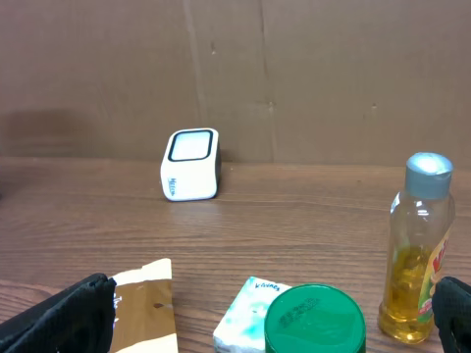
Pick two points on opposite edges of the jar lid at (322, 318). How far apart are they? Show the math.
Actual span ≈ 6.4 cm
Edges: (265, 318), (363, 318)
Span in pixels = 363 − 265 = 98 px
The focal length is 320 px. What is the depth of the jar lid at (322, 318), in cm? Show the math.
Depth = focal length × actual span / span in pixels = 320 × 6.4 / 98 = 20.9 cm
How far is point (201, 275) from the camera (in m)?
0.371
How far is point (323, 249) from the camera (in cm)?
39.9
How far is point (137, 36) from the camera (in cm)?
61.0
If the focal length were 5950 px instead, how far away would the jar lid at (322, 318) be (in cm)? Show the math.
Depth = focal length × actual span / span in pixels = 5950 × 6.4 / 98 = 388.6 cm
